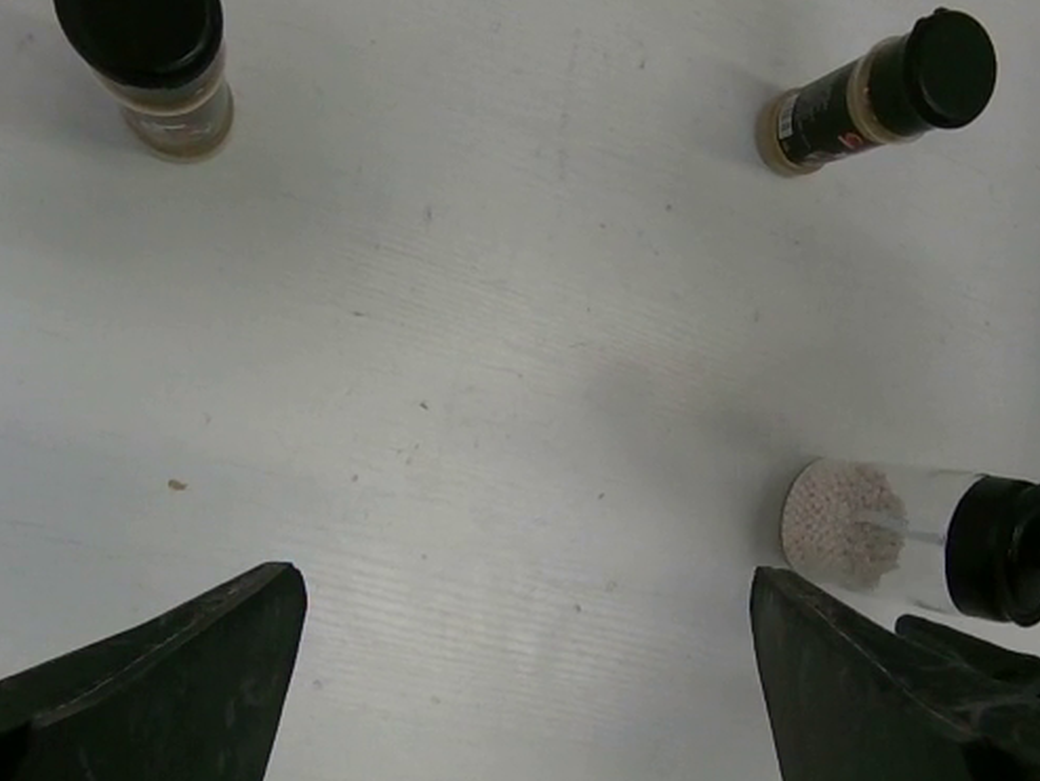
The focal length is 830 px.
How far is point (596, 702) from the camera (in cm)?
41.1
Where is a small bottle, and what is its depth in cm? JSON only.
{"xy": [927, 81], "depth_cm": 29.7}
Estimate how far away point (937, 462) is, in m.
0.46
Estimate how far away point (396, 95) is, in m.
0.34
